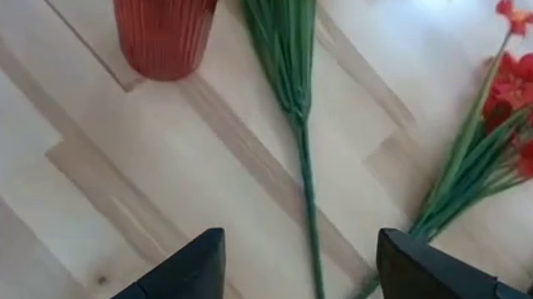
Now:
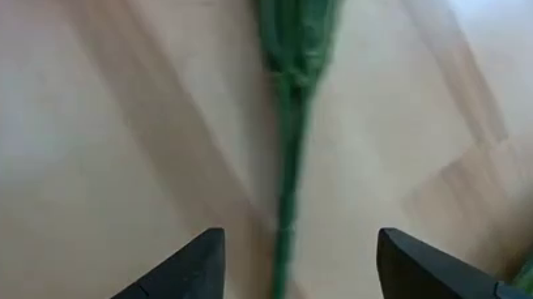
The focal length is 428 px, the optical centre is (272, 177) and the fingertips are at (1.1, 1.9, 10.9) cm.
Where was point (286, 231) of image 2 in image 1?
[308, 185]
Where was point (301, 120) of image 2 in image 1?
[304, 132]
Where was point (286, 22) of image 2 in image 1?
[288, 91]
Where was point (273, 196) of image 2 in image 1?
[298, 169]
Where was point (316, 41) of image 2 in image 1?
[303, 95]
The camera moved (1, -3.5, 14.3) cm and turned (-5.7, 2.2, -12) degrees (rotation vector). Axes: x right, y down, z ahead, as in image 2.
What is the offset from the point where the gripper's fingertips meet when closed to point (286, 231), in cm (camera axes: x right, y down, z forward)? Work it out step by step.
Same point in image 1: (308, 185)
Lens distortion: small
Corrected for the turn = (308, 185) rotated by (5.7, -2.2, 12) degrees = (294, 148)
Shift in y = 148 - 231 = -83 px
Pixels from centre = 148 - 177 = -29 px
Depth = (focal length * move down - pixels from centre * move ahead) / shift = (428 * (-3.5) - (-29) * 14.3) / (-83) = (-1498 - (-414.7)) / (-83) = -1083.3 / (-83) = 13.1 cm
Right of the camera = (x - centre x) * depth / focal length = (286 - 272) * 13.1 / 428 = 0.4 cm
Down from the camera = (y - centre y) * depth / focal length = (231 - 177) * 13.1 / 428 = 1.7 cm
From the fingertips = (right, down, depth) - fingertips = (0.4, 1.7, 13.1) - (1.1, 1.9, 10.9) = (-0.7, -0.2, 2.2) cm
Between the fingers? no
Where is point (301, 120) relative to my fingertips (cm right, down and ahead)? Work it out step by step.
Same point in image 1: (304, 132)
Lens distortion: small
Corrected for the turn = (304, 132) rotated by (5.7, -2.2, 12) degrees = (301, 95)
Shift in y = 95 - 120 = -25 px
Pixels from centre = 95 - 177 = -82 px
Depth = (focal length * move down - pixels from centre * move ahead) / shift = (428 * (-3.5) - (-82) * 14.3) / (-25) = (-1498 - (-1172.6)) / (-25) = -325.4 / (-25) = 13.0 cm
Right of the camera = (x - centre x) * depth / focal length = (301 - 272) * 13.0 / 428 = 0.9 cm
Down from the camera = (y - centre y) * depth / focal length = (120 - 177) * 13.0 / 428 = -1.7 cm
From the fingertips = (right, down, depth) - fingertips = (0.9, -1.7, 13.0) - (1.1, 1.9, 10.9) = (-0.2, -3.6, 2.1) cm
Between the fingers? no
